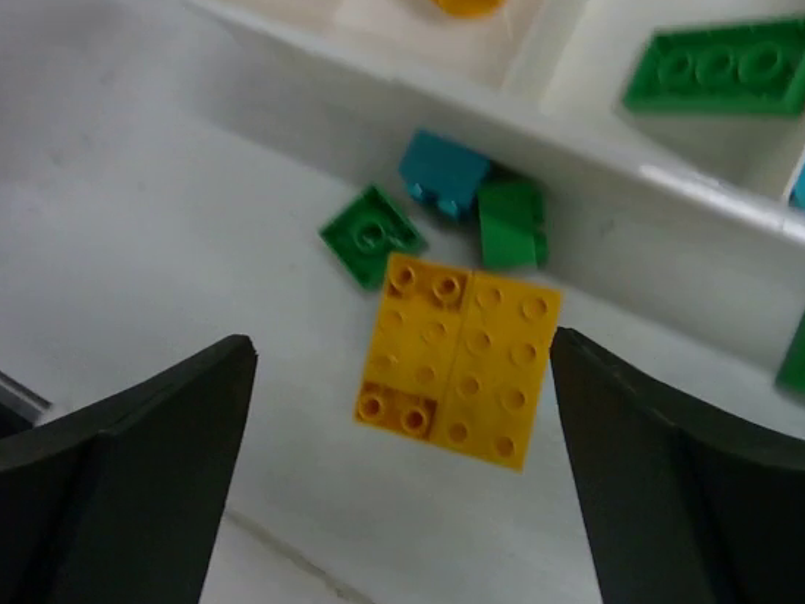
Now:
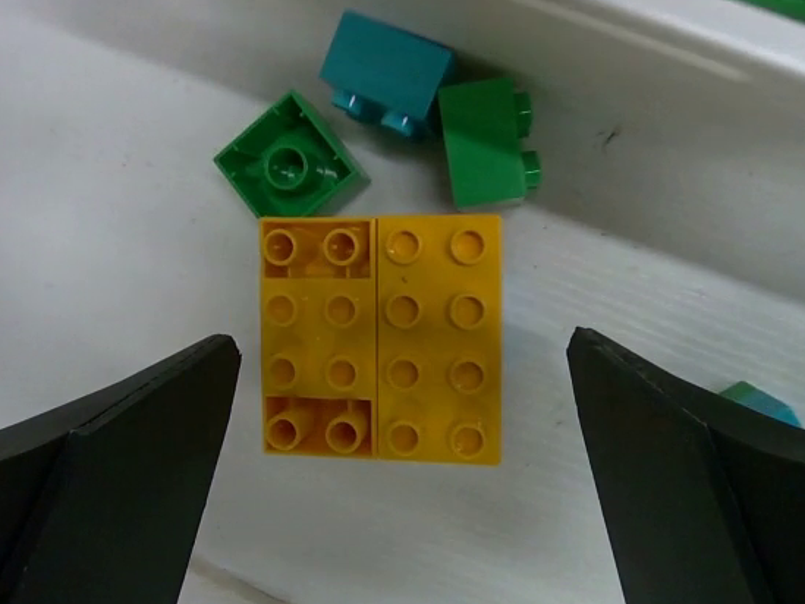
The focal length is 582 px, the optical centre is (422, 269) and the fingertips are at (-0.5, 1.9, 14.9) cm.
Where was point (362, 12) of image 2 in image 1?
[429, 130]
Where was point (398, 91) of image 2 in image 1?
[450, 186]
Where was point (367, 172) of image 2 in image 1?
[427, 240]
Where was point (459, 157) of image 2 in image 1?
[490, 233]
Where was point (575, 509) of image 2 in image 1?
[568, 520]
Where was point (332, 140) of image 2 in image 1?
[404, 217]
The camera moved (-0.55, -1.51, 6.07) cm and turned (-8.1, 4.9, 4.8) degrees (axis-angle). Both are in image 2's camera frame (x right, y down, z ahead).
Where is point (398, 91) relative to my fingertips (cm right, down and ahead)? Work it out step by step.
Same point in image 1: (450, 186)
Lens distortion: small
Corrected for the turn = (450, 186) rotated by (8.1, -4.9, -4.8) degrees = (389, 100)
Parallax in x = 389 − 398 = -9 px, too small to triangulate
Estimated depth ≈ 15.2 cm
Right of the camera = (x − centre x) × depth ÷ focal length = (398 − 422) × 15.2 ÷ 582 = -0.6 cm
Down from the camera = (y − centre y) × depth ÷ focal length = (91 − 269) × 15.2 ÷ 582 = -4.6 cm
Offset = (right, down, depth) − fingertips = (-0.6, -4.6, 15.2) − (-0.5, 1.9, 14.9) = (-0.1, -6.5, 0.3) cm
Would the fingertips close on that exact spot? no
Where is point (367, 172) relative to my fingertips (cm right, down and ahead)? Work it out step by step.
Same point in image 1: (427, 240)
Lens distortion: small, but the parallax is too slight for a reliable depth
Estimated depth ≈ 18.4 cm
Right of the camera = (x − centre x) × depth ÷ focal length = (367 − 422) × 18.4 ÷ 582 = -1.7 cm
Down from the camera = (y − centre y) × depth ÷ focal length = (172 − 269) × 18.4 ÷ 582 = -3.1 cm
Offset = (right, down, depth) − fingertips = (-1.7, -3.1, 18.4) − (-0.5, 1.9, 14.9) = (-1.2, -5.0, 3.5) cm
Would the fingertips close on that exact spot? no
